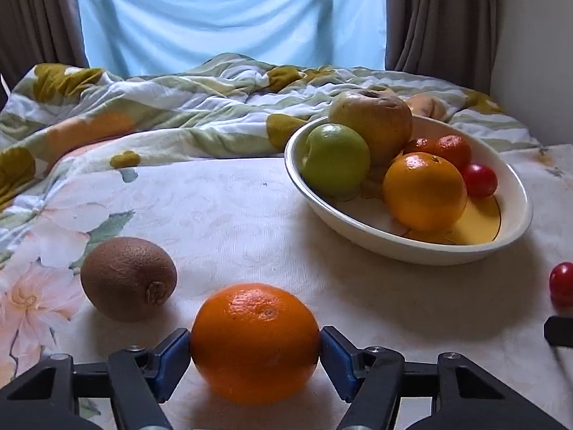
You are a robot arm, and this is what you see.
If someone named the wrong side of the green apple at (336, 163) for the red fruit at (480, 178) from the camera's view, which side would a correction say: left or right?
Right
Which has fewer pixel columns between it and the image's left edge: the green apple or the red fruit at (480, 178)?
The green apple
If a scanner read this picture from top to bottom, which of the large orange at (253, 335) or the green apple would get scanned last?
The large orange
Moving straight from the camera at a steady speed, which of the red fruit at (480, 178) or the large orange at (253, 335) would be reached sooner?
The large orange
Treated as a south-up map, would the large orange at (253, 335) lie to the south of the red fruit at (480, 178)?
No
